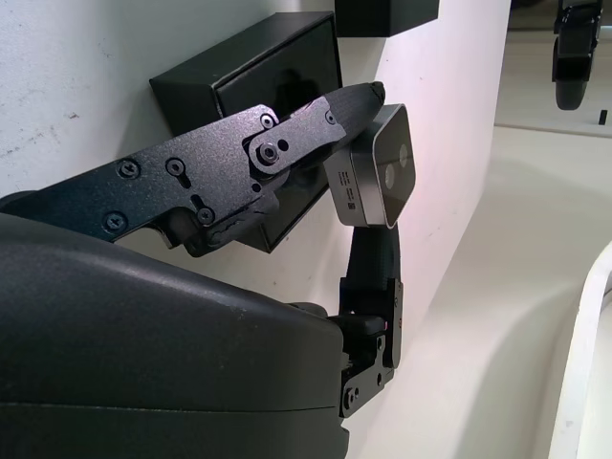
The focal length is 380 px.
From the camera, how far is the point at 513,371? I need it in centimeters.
81.9
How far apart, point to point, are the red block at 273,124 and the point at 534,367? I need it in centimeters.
not visible
